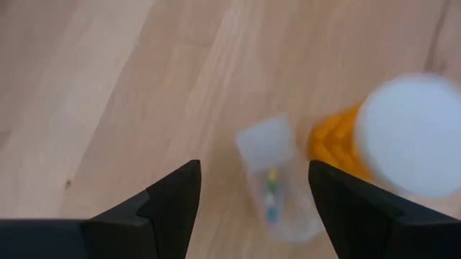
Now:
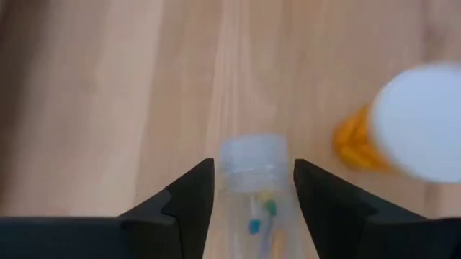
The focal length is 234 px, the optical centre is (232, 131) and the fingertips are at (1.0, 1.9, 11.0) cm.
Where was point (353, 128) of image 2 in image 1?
[335, 126]
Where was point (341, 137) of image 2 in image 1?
[319, 133]
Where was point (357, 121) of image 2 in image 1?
[340, 119]
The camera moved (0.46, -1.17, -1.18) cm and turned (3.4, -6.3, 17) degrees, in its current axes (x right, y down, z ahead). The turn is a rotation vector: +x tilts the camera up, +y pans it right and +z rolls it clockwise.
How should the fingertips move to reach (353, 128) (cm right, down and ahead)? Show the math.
Match in image 1: (335, 126)
Lens distortion: small
With the camera's turn undone = (335, 126) rotated by (-3.4, 6.3, -17) degrees = (362, 104)
Parallax in y = 104 - 128 = -24 px
Pixels from centre = 104 - 131 = -27 px
Depth = (focal length * move down - pixels from centre * move ahead) / parallax = (234 * (-1.17) - (-27) * (-1.18)) / (-24) = (-273.78 - 31.86) / (-24) = -305.64 / (-24) = 12.7 cm
Right of the camera = (x - centre x) * depth / focal length = (353 - 232) * 12.7 / 234 = 6.6 cm
Down from the camera = (y - centre y) * depth / focal length = (128 - 131) * 12.7 / 234 = -0.2 cm
Offset = (right, down, depth) - fingertips = (6.6, -0.2, 12.7) - (1.0, 1.9, 11.0) = (5.6, -2.1, 1.7) cm
Between the fingers? no
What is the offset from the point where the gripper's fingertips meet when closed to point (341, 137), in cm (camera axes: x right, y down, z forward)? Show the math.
Match in image 1: (319, 133)
Lens distortion: small
With the camera's turn undone = (319, 133) rotated by (-3.4, 6.3, -17) degrees = (348, 116)
Parallax in y = 116 - 137 = -21 px
Pixels from centre = 116 - 131 = -15 px
Depth = (focal length * move down - pixels from centre * move ahead) / parallax = (234 * (-1.17) - (-15) * (-1.18)) / (-21) = (-273.78 - 17.7) / (-21) = -291.48 / (-21) = 13.9 cm
Right of the camera = (x - centre x) * depth / focal length = (341 - 232) * 13.9 / 234 = 6.5 cm
Down from the camera = (y - centre y) * depth / focal length = (137 - 131) * 13.9 / 234 = 0.4 cm
Offset = (right, down, depth) - fingertips = (6.5, 0.4, 13.9) - (1.0, 1.9, 11.0) = (5.5, -1.5, 2.9) cm
Between the fingers? no
